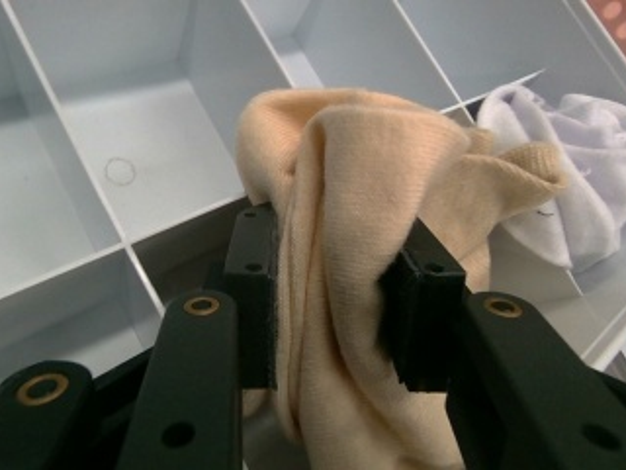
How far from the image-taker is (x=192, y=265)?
5.76 inches

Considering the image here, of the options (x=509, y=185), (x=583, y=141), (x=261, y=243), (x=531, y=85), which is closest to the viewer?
(x=261, y=243)

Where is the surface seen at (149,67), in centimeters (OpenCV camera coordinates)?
(-6.5, -6.7, 16.5)

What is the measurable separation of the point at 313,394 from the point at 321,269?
1.03 inches

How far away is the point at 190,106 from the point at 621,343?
0.16 m

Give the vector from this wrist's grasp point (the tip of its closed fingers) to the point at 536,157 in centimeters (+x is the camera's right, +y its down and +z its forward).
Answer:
(6.3, -2.4, 1.5)

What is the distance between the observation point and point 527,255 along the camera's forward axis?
5.97 inches

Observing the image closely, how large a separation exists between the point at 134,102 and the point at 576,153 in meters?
0.16

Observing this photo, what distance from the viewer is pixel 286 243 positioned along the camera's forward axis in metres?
0.09

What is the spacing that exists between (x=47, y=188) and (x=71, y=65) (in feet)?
0.14

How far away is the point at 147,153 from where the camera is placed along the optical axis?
15.5 cm

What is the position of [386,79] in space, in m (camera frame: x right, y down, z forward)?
(0.029, -0.062, 0.173)

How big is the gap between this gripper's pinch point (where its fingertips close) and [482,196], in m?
0.06

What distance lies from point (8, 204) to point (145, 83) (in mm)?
69

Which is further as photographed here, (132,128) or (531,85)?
(531,85)

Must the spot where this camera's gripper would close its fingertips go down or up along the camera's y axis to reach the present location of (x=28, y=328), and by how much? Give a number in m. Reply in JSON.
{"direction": "down", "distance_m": 0.023}

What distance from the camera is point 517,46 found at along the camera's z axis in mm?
188

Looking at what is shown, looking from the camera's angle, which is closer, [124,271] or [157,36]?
[124,271]

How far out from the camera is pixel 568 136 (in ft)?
0.49

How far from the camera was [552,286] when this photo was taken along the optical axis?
0.15 m

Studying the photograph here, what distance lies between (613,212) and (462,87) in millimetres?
97

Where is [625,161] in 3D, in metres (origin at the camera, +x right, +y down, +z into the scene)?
(0.097, -0.023, 0.140)

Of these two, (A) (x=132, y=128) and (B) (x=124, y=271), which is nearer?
(B) (x=124, y=271)

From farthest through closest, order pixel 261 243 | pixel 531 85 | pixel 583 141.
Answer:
pixel 531 85 > pixel 583 141 > pixel 261 243

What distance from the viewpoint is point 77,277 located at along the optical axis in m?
0.09

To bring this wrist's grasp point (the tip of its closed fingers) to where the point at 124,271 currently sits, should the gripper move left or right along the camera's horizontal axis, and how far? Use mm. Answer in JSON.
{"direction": "left", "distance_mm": 49}

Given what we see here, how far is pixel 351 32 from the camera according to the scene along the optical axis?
0.583ft
